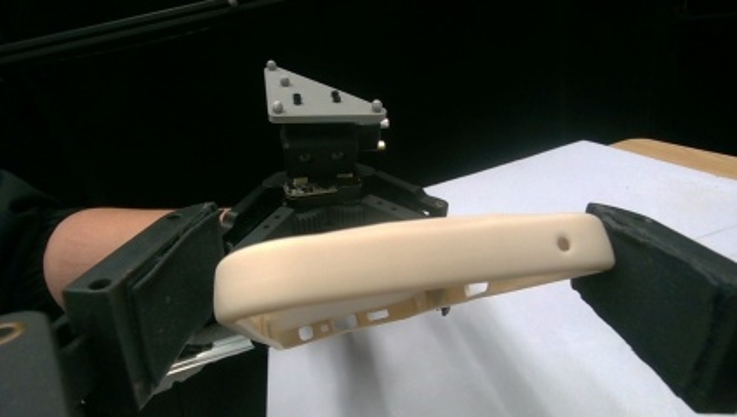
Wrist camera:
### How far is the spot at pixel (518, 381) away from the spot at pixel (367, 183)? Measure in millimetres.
157 mm

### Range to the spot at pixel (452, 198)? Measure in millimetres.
500 mm

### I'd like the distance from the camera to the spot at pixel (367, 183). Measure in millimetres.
237 mm

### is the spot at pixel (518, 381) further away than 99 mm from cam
Yes

